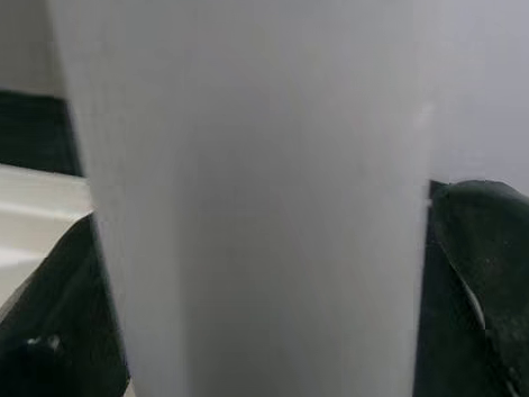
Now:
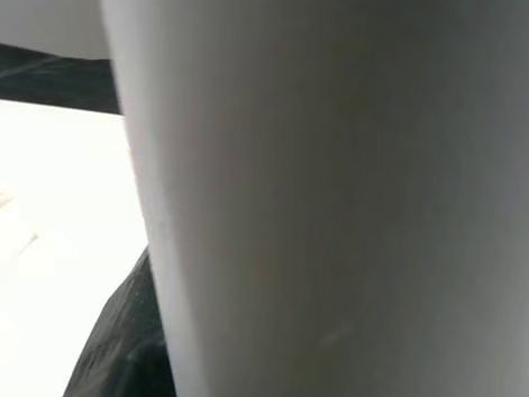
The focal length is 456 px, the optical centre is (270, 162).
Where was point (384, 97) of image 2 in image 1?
out of view
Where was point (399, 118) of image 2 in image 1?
out of view
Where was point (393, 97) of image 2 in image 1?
out of view
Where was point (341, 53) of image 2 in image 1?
out of view
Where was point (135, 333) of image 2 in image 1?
on the gripper
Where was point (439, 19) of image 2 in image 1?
out of view
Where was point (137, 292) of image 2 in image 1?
on the gripper
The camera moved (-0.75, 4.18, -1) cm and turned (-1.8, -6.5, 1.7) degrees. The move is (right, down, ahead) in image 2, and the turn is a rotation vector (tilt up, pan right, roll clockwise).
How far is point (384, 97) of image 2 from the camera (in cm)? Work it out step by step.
Match in image 1: out of view, so can't triangulate
Depth ≈ 4.3 cm
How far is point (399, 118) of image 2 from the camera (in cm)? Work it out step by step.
Match in image 1: out of view, so can't triangulate
Depth ≈ 4.4 cm
